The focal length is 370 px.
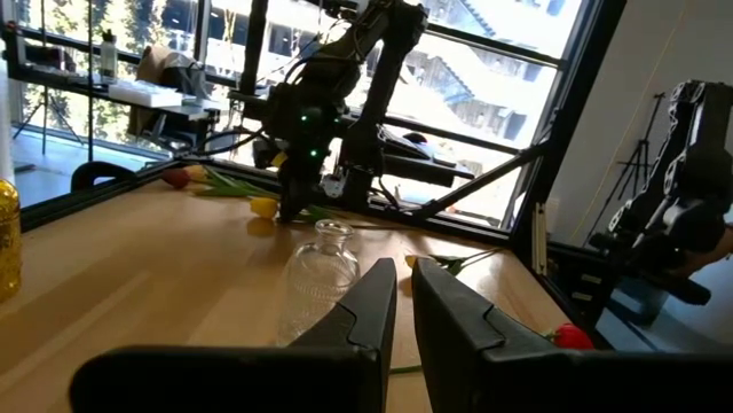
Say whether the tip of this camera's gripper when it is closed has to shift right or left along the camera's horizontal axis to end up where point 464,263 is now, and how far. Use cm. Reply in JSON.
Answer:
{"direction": "right", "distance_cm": 16.0}

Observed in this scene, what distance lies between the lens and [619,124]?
10.718 ft

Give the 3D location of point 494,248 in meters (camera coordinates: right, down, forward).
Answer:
(0.263, 0.081, 0.784)

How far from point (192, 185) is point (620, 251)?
896 mm

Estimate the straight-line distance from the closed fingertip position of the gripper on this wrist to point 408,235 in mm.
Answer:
617

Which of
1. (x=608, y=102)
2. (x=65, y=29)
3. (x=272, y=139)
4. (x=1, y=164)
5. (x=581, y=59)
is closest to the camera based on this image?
(x=272, y=139)

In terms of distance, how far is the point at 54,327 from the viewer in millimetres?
306

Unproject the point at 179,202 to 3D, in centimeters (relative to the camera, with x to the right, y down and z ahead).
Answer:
(-31.1, -1.2, 60.2)

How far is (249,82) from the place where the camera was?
43.83 inches

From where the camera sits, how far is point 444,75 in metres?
3.341

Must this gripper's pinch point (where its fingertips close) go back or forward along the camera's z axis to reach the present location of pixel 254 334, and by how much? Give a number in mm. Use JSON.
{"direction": "forward", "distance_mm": 251}

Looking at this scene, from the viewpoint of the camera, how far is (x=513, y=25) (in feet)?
10.546

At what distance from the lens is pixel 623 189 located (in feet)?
11.246

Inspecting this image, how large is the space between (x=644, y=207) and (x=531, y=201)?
8.91 inches

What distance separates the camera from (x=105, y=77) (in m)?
2.127

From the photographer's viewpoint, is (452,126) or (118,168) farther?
(452,126)

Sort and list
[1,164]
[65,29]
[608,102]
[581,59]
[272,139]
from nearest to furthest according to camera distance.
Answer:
[272,139], [581,59], [1,164], [65,29], [608,102]

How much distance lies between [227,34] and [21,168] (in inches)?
71.64

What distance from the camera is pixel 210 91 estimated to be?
313.0cm

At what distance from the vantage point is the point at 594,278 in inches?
32.11

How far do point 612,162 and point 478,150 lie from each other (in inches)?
47.49

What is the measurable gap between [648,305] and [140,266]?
11.548 ft

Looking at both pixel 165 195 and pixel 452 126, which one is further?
pixel 452 126

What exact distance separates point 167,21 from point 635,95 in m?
3.989

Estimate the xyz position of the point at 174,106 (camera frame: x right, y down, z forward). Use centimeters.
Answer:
(-106.1, -56.5, 200.3)

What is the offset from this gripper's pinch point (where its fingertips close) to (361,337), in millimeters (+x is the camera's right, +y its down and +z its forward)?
(-12, 2, -48)

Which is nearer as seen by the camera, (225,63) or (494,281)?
(494,281)
